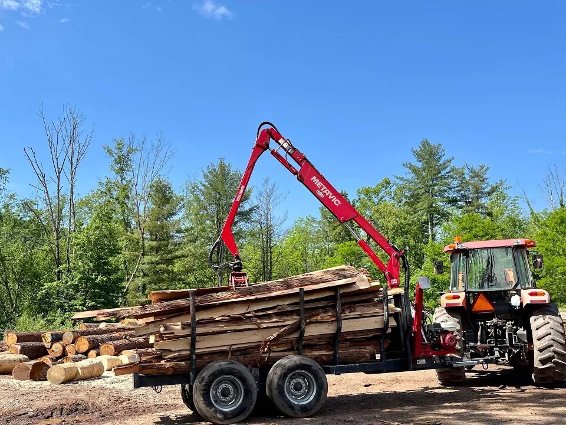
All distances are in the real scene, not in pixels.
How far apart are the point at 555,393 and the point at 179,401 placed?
6722mm

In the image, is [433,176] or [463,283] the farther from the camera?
[433,176]

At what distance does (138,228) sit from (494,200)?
35563 mm

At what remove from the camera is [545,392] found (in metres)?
9.63

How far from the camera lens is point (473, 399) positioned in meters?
9.26

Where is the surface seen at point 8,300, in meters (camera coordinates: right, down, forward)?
(-17.42, 5.56, 33.58)

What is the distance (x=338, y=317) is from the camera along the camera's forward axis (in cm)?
864

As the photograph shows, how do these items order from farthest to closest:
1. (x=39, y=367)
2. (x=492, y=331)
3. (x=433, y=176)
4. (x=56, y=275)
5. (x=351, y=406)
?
(x=433, y=176)
(x=56, y=275)
(x=39, y=367)
(x=492, y=331)
(x=351, y=406)

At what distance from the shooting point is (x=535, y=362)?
9.78 m

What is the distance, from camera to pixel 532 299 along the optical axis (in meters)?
10.2

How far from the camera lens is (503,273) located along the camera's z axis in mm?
11047

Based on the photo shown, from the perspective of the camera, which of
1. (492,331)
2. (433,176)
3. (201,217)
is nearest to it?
(492,331)

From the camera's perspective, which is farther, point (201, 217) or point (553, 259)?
point (201, 217)

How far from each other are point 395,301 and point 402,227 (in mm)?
33650

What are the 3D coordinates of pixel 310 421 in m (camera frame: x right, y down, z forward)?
(0.40, 3.05, 7.97)

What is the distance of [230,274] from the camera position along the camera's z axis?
1032 cm

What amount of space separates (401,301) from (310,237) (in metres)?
42.7

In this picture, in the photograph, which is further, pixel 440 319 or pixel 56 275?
pixel 56 275

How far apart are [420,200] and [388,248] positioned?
39083 mm

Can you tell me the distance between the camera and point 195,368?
813 centimetres

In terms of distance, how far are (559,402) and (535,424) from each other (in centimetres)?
172

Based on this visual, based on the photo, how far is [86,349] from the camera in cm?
1564

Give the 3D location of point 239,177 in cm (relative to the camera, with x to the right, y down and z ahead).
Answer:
(-303, -237, 3723)
